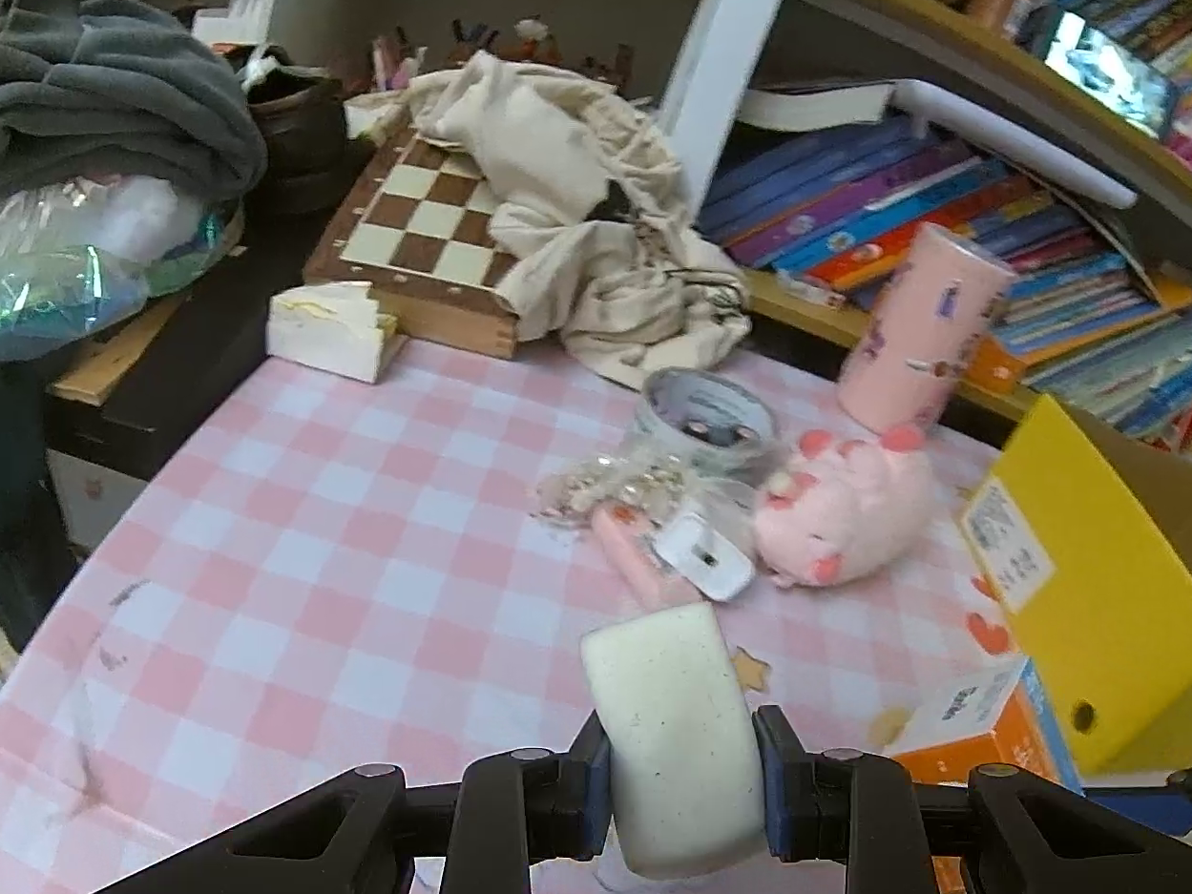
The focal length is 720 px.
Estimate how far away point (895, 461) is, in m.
0.357
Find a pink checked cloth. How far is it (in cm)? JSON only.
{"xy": [338, 583], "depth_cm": 27.7}
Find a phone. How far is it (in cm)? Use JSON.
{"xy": [1075, 49], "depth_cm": 43.4}
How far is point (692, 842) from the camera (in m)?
0.125
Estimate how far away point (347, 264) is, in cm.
38.1
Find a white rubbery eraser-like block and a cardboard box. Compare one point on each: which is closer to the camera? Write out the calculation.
White rubbery eraser-like block: pixel (688, 799), depth ≈ 12.6 cm
Cardboard box: pixel (1165, 622), depth ≈ 30.7 cm
Compare the depths: 12.6 < 30.7
Closer: white rubbery eraser-like block
